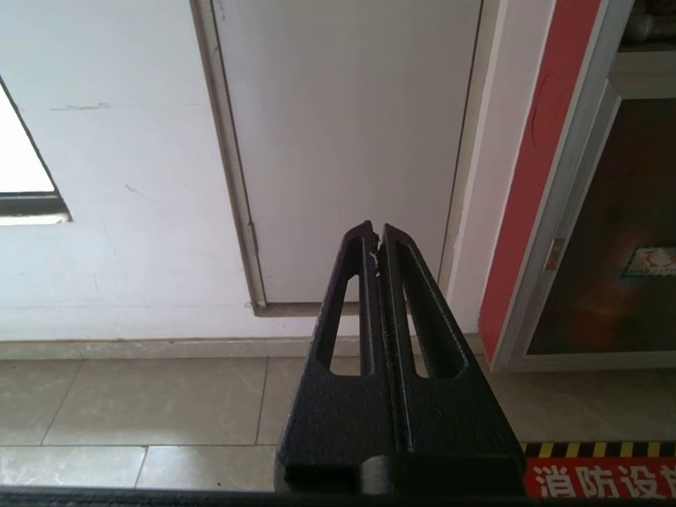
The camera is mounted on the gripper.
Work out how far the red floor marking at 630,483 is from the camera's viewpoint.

112.5 centimetres

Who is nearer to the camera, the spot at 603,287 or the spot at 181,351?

the spot at 603,287

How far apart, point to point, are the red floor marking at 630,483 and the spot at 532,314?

49.9 centimetres

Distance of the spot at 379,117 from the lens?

101.6 centimetres

